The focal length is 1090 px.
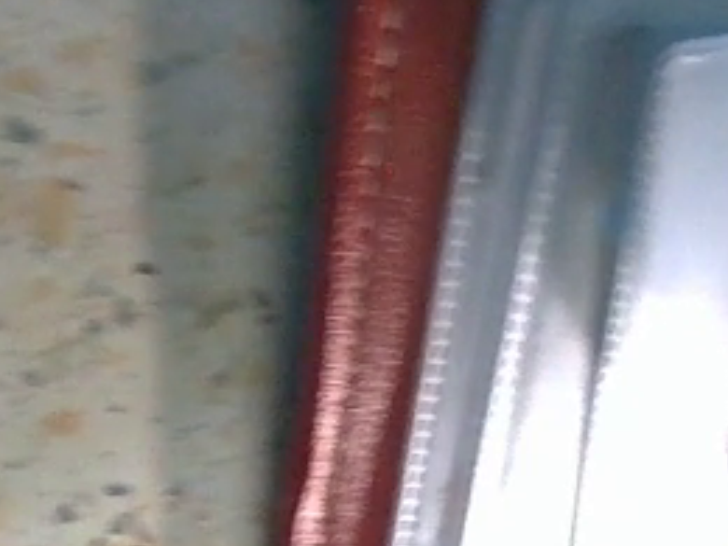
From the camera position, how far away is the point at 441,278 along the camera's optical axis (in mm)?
104

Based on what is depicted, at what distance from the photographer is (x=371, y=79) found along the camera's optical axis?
0.306ft

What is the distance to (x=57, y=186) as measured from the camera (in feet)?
0.299

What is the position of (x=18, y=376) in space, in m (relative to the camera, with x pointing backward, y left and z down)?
(-0.097, 0.028, 0.009)

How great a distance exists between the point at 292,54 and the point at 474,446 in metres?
0.045

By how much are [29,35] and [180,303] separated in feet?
0.089

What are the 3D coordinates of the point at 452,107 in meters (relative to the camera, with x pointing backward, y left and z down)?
(-0.097, -0.008, -0.015)

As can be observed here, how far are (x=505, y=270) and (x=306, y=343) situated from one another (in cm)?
2.0

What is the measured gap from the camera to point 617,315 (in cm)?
11.4

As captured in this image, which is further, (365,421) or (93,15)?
(365,421)

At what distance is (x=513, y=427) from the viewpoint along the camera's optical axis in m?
0.115

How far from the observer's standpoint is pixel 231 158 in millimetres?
96

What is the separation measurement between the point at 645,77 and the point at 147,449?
0.059m

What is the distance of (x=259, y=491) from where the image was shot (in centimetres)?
11.4

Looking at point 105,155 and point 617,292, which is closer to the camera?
point 105,155

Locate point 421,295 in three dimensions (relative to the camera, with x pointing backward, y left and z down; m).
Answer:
(-0.104, -0.006, 0.002)

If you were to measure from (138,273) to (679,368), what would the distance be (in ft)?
0.203

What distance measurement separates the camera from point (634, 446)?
0.125m

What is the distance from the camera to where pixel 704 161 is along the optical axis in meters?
0.111

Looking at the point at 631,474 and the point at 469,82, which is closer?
the point at 469,82
